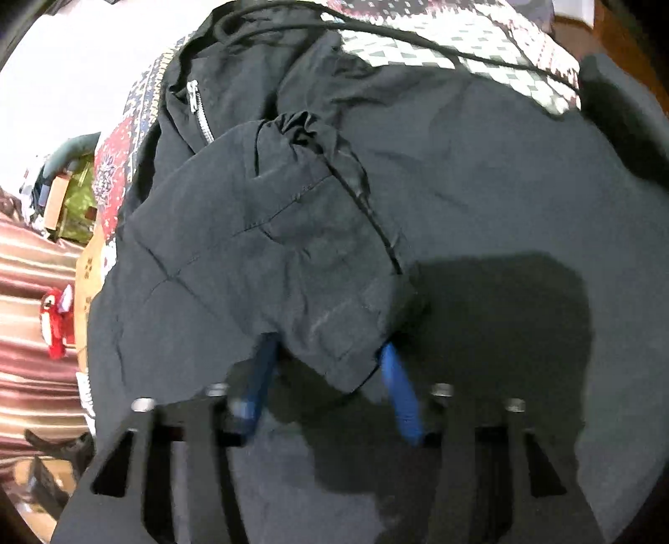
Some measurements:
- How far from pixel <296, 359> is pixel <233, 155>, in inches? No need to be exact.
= 4
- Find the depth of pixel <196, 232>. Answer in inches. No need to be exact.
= 5
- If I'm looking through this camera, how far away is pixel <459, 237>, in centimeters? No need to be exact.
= 10
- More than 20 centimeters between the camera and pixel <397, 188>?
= no
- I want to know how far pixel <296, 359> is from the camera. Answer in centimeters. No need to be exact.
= 11
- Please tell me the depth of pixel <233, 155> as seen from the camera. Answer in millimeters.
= 122
